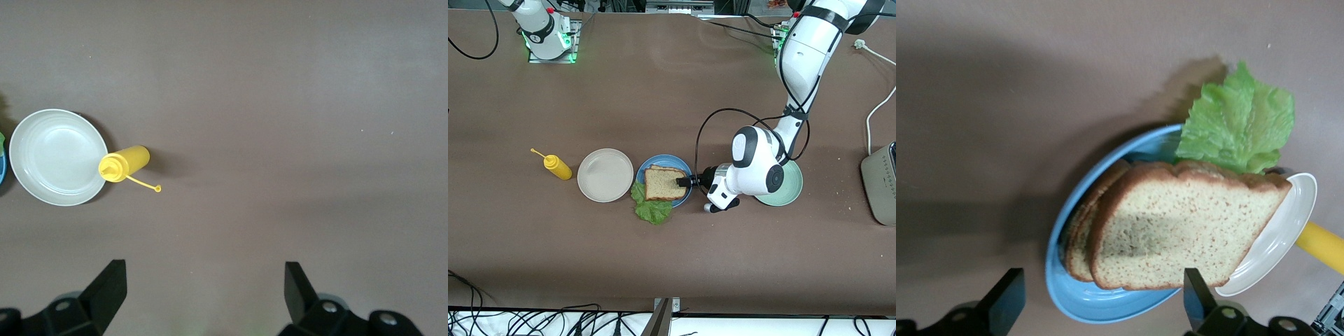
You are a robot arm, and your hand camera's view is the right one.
fingertip centering move for the blue plate @ (1076, 298) (centimeters): left: 2.9; down: 5.2
the beige plate @ (1289, 224) along-axis offset from the jaw tips (centimeters): 25.3
gripper-frame in-plane TCP move to the green lettuce leaf @ (1240, 126) (centimeters): right: 10.0; up: 9.2
the top bread slice @ (1184, 227) left/right of gripper: right
lateral gap from the jaws to the beige plate @ (1289, 224) (centimeters): right: 27.0
